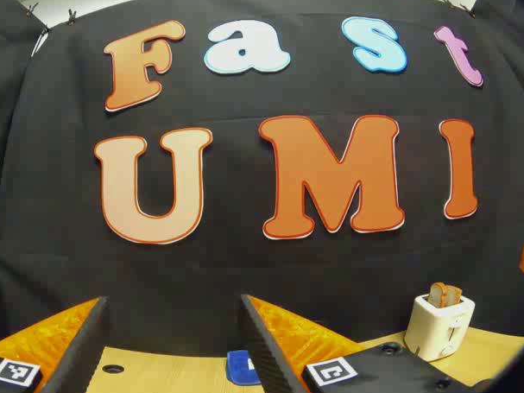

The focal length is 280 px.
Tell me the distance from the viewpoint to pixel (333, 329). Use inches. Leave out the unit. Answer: 25.0
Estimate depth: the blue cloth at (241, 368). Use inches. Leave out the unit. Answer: 22.2
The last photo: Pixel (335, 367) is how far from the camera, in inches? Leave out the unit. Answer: 3.0
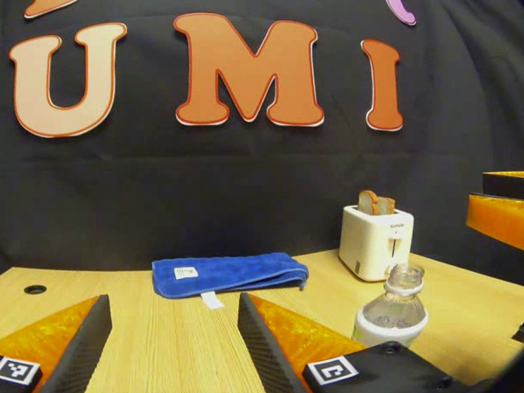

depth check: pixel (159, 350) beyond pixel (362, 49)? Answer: no
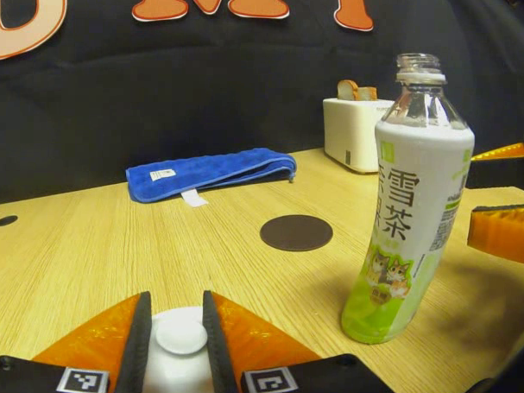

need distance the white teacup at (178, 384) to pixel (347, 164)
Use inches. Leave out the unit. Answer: 22.9
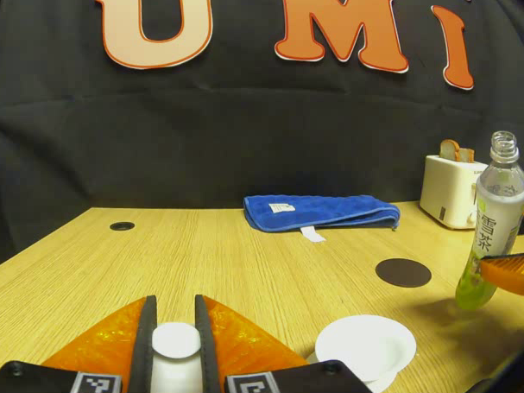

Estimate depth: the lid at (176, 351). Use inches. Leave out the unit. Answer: 3.6
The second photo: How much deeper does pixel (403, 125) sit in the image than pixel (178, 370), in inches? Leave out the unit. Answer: 17.0
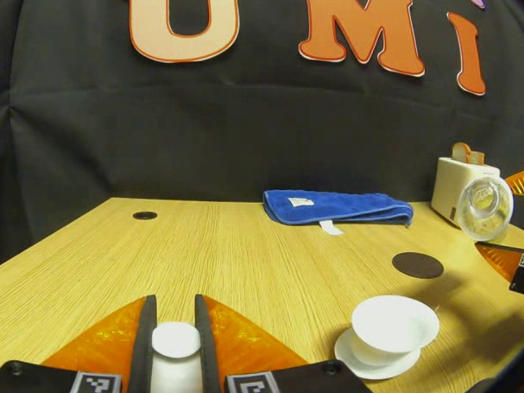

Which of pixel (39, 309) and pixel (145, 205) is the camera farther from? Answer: pixel (145, 205)
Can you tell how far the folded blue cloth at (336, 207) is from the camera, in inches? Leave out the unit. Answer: 25.3
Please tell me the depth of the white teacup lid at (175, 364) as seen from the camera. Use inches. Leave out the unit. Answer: 3.4
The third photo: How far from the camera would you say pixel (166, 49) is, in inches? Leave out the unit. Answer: 18.6
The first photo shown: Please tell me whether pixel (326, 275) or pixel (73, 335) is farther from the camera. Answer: pixel (326, 275)
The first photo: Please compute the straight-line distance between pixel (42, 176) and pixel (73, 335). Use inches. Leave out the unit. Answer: 27.9
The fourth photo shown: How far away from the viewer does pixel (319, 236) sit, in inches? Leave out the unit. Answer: 22.0
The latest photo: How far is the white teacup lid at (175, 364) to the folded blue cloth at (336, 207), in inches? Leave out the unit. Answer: 23.4
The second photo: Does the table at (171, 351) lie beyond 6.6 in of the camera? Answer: yes
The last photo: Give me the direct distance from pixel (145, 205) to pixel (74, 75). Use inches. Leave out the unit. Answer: 16.9
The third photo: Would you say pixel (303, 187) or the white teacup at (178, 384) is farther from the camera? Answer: pixel (303, 187)
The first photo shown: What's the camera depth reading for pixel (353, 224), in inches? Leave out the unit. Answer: 25.0
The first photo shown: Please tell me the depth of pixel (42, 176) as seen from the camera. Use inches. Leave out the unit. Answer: 22.2
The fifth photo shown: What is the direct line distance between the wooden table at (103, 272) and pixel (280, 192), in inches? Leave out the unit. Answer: 19.0
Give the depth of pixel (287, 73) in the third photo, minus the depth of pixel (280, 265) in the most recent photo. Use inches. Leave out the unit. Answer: 6.7
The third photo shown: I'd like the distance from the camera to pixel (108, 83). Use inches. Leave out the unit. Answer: 18.1
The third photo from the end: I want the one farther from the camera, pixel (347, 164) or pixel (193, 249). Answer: pixel (347, 164)
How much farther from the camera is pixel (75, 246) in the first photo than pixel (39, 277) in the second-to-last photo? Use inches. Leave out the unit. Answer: 11.4
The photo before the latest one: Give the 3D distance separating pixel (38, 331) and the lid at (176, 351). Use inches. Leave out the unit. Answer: 9.3
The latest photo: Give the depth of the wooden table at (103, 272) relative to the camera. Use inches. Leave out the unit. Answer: 12.8
